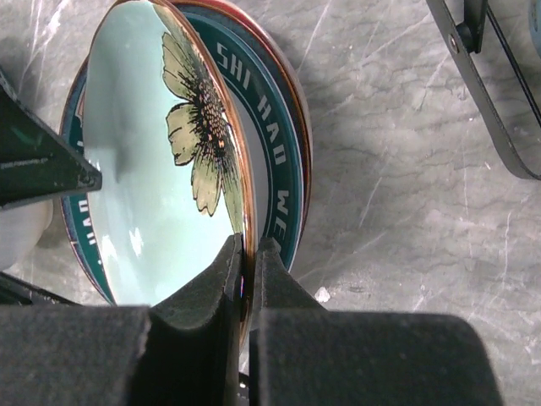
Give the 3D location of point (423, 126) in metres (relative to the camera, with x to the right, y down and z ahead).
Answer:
(0.082, -0.041, 0.197)

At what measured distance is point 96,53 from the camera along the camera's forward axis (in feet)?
0.685

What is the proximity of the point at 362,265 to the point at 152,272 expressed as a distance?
0.127 m

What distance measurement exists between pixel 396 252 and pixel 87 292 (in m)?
0.280

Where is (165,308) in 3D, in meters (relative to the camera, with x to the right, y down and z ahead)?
(-0.023, 0.023, 0.078)

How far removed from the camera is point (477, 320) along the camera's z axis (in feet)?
0.625

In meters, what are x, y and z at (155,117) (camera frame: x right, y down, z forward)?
(-0.067, -0.050, 0.212)

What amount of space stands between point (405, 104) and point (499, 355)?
13.9cm

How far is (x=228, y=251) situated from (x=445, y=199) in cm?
12.8

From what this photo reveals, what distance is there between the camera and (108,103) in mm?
229

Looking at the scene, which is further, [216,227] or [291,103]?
[216,227]

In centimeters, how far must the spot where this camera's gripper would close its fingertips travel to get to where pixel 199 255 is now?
6.5

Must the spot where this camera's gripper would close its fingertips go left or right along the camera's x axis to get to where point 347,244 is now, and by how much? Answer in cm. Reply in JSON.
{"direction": "right", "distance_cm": 5.3}

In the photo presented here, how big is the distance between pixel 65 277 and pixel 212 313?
1.120 ft

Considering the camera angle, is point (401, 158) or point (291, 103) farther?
point (401, 158)

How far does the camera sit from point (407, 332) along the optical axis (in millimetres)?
32

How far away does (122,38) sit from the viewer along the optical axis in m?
0.191

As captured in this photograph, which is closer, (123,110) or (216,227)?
(216,227)

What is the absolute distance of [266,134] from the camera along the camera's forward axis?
0.165 m

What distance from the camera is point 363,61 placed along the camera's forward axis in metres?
0.209

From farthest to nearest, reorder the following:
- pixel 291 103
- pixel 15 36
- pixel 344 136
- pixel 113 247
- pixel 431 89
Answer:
pixel 15 36
pixel 113 247
pixel 344 136
pixel 431 89
pixel 291 103

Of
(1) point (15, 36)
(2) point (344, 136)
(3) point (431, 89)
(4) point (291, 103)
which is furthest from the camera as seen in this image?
(1) point (15, 36)

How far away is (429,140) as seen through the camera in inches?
7.70

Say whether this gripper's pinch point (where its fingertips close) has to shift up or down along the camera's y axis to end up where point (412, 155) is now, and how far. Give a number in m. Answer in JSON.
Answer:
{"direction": "up", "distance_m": 0.044}

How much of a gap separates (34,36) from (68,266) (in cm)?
22.7

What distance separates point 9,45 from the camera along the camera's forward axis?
14.64 inches

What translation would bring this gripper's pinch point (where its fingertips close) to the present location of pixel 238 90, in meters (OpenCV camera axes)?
(-0.007, -0.069, 0.016)
